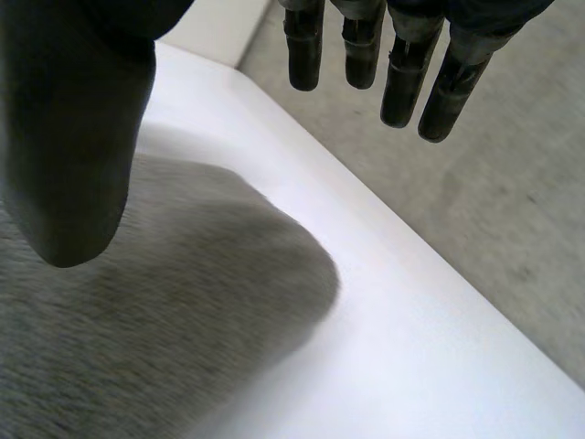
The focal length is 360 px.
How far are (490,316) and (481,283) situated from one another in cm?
6.7

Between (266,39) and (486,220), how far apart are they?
2.114 feet

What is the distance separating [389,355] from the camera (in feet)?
1.167

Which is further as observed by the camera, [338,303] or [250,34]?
[250,34]

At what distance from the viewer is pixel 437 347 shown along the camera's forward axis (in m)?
0.416

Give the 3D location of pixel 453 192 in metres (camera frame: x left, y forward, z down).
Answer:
(-0.291, 0.636, -0.042)

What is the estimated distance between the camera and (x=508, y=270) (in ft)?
1.938

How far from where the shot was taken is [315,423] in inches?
10.38

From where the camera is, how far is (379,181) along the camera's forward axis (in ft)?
2.360

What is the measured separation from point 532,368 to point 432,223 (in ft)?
0.878

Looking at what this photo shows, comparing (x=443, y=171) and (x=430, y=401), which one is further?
(x=443, y=171)

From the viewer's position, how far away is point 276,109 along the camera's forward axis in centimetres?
82.9

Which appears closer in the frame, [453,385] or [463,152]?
[453,385]

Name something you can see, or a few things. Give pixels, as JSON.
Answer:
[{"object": "towel", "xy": [138, 320]}]

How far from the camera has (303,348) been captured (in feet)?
1.006

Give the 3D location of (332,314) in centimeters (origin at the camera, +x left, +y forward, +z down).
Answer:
(-4.2, 35.6, 9.6)

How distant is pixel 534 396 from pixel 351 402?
31.7cm

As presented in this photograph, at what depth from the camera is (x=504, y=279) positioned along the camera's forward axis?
595 millimetres
